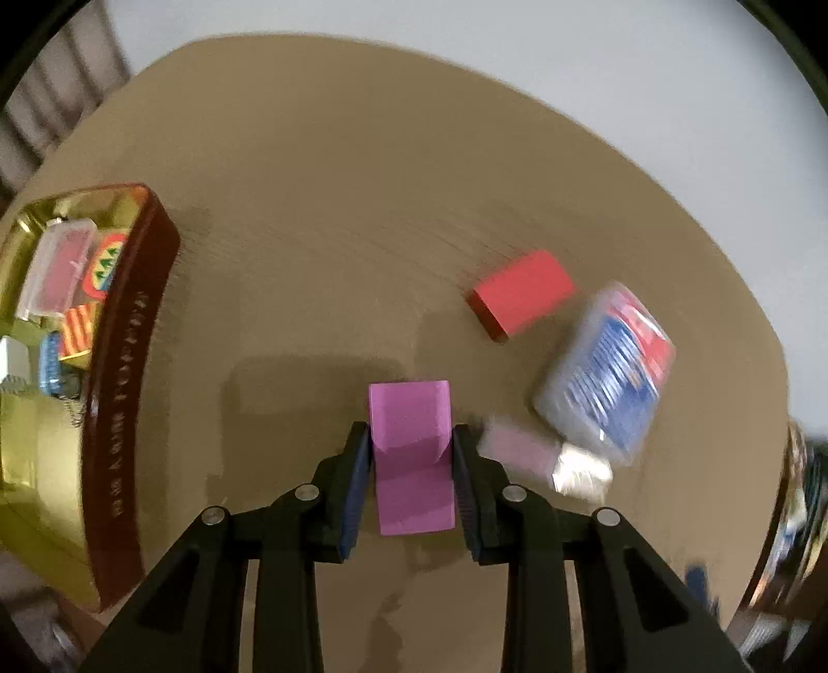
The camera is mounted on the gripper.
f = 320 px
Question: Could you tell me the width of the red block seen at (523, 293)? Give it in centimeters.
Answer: I'd estimate 3.5 cm.

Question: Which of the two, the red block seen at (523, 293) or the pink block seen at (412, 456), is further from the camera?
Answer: The red block is deeper.

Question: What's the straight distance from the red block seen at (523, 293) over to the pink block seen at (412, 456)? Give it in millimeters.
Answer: The distance is about 109 mm.

